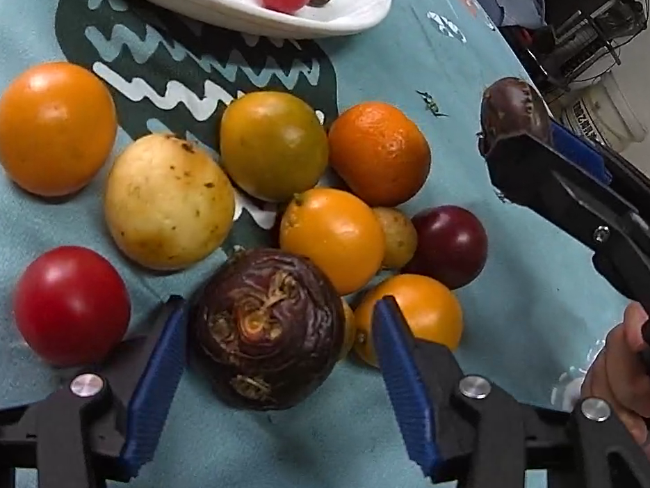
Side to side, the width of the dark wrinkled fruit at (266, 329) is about 4.1 centimetres.
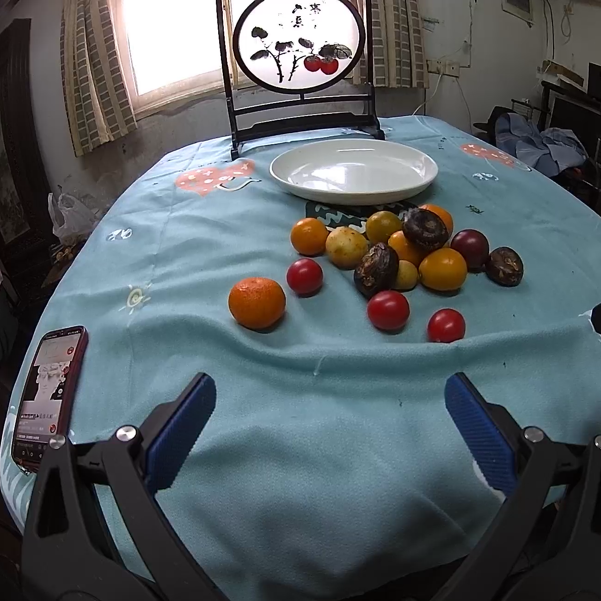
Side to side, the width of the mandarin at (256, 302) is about 4.5 centimetres.
